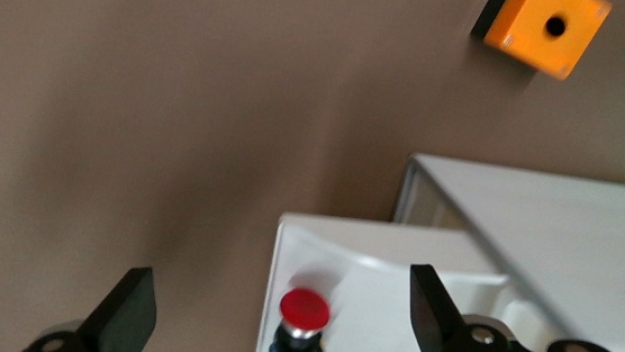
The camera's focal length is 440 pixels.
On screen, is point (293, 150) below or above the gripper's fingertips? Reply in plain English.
In the image, point (293, 150) is above the gripper's fingertips.
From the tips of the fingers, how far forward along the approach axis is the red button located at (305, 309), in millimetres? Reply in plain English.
Along the tool axis, the red button located at (305, 309) sits beyond the tool tip by 142 millimetres.
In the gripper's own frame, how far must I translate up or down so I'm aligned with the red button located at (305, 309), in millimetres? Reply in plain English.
The up/down move of the end effector in its own frame that lines it up with the red button located at (305, 309) is 99 millimetres down.
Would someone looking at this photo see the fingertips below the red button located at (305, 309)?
No.
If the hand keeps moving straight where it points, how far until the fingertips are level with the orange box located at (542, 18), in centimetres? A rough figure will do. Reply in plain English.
In the pointing direction, the distance still to close between the jaws and the orange box located at (542, 18) is 23 centimetres.
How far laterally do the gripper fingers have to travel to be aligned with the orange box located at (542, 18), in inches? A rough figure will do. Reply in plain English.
In the left-right direction, the orange box located at (542, 18) is displaced from the claw by 8 inches to the right.
